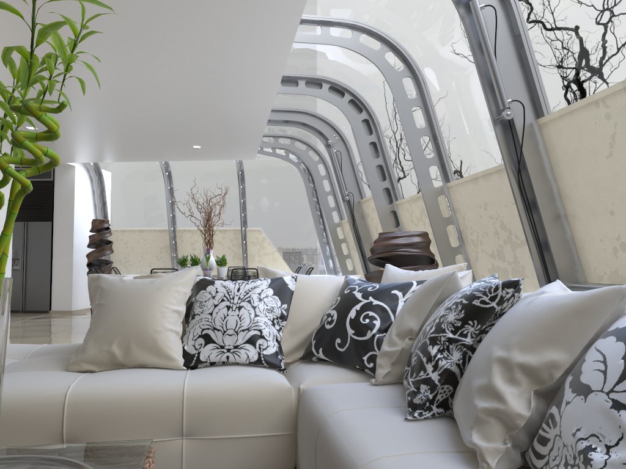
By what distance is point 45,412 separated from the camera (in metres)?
2.12

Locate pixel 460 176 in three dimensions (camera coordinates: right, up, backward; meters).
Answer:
(1.35, 0.54, -4.99)

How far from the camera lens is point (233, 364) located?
2592 mm

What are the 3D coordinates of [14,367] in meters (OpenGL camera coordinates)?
(-1.45, -0.64, -2.63)

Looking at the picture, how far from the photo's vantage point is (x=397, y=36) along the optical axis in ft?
16.5

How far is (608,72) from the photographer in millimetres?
2977

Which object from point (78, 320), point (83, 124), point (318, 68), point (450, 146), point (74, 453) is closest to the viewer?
point (74, 453)

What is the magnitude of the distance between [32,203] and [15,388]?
9.70 meters

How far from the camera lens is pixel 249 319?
261 centimetres

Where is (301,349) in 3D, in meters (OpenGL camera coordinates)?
(-0.06, -0.59, -2.79)

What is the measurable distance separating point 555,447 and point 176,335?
1.88m

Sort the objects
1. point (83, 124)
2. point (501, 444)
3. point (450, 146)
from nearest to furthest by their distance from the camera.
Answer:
1. point (501, 444)
2. point (450, 146)
3. point (83, 124)

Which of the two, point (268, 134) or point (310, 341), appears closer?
point (310, 341)

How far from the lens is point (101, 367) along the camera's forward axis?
8.41 ft

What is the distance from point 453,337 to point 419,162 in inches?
143

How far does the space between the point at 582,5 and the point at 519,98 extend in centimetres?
70

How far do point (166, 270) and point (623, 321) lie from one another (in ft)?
37.7

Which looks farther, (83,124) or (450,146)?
(83,124)

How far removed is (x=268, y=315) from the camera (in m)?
2.67

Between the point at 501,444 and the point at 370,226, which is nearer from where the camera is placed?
the point at 501,444

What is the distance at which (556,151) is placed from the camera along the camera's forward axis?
348 cm

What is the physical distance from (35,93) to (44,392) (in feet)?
16.4

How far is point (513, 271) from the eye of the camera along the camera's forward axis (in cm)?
443
